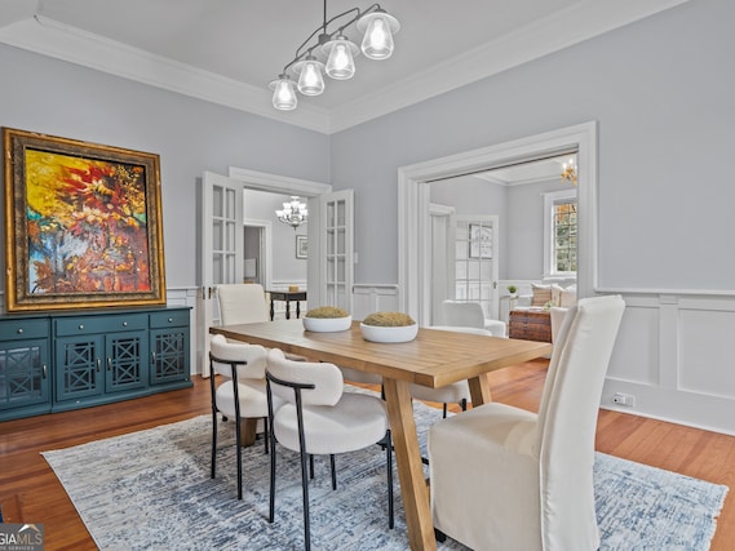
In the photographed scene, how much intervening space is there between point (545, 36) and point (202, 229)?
355 centimetres

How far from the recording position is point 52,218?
3.60 meters

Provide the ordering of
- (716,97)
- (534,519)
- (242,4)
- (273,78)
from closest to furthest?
(534,519), (716,97), (242,4), (273,78)

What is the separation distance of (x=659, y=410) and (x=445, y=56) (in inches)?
136

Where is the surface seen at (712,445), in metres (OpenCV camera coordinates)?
(2.07, 1.02, 2.59)

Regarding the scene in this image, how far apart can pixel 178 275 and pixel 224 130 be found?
161 cm

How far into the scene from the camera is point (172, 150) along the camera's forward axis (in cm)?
433

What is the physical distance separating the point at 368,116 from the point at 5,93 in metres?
3.30

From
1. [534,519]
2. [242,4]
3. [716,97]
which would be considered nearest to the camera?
[534,519]

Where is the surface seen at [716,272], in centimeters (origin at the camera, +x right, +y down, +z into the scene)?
(225, -2, 278)

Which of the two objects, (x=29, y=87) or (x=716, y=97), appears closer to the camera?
(x=716, y=97)

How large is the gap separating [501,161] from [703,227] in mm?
1618

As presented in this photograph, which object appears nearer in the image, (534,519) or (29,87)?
(534,519)

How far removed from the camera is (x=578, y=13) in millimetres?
3292

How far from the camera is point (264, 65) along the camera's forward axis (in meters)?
4.27

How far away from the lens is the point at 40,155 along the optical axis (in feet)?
11.8

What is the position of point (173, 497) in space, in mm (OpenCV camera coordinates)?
(-905, 1039, 2054)

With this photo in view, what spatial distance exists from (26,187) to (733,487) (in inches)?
197

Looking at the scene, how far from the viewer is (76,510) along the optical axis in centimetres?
196

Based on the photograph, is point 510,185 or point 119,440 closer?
point 119,440

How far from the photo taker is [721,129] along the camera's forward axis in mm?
2742

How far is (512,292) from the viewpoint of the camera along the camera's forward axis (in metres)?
7.22

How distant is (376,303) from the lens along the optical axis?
5046 mm
